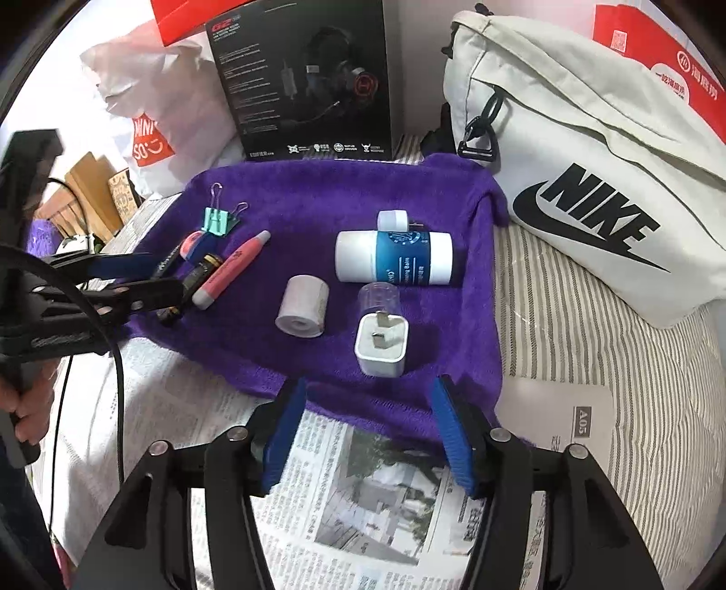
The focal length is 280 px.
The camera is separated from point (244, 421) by 158 mm.
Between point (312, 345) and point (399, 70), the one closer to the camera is point (312, 345).
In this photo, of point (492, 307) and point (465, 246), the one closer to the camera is point (492, 307).
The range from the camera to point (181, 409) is 163 mm.
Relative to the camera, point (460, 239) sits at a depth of 209 mm.
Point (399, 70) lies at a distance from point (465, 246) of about 247 mm.
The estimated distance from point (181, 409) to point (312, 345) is 115 mm.
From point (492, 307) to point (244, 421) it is 168 mm.
